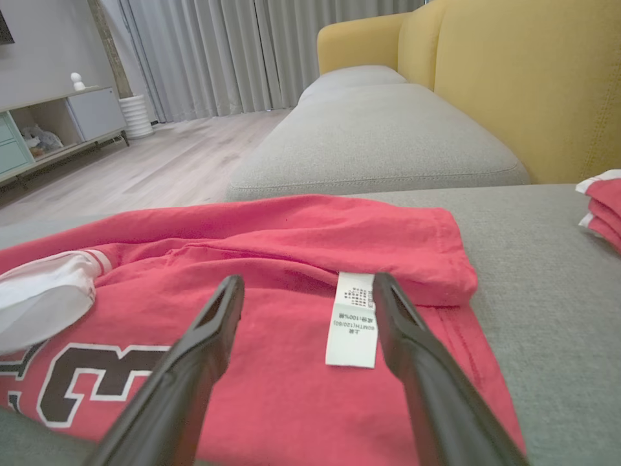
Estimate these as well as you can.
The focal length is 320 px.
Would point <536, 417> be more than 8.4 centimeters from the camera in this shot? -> yes
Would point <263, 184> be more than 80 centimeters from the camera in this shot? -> no
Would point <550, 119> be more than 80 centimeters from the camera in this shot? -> no
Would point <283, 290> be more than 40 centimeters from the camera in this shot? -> no
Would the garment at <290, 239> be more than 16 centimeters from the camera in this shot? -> yes
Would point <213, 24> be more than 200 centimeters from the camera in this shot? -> yes
